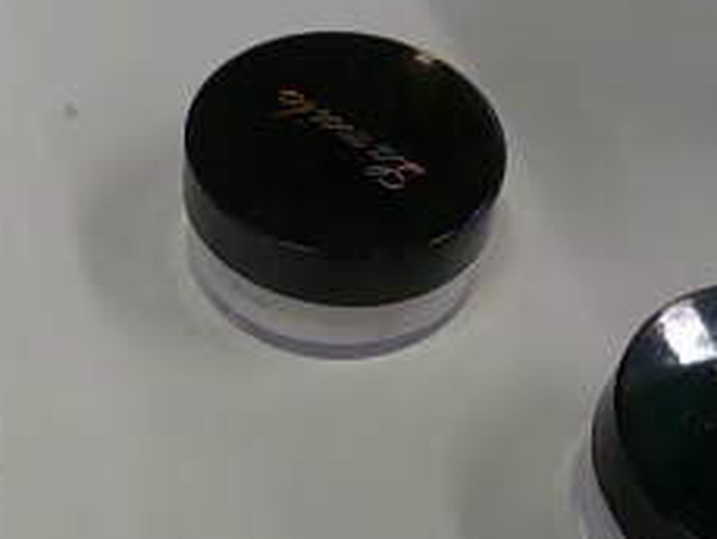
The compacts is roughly 5.0 cm across.
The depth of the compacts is 19.7 cm.
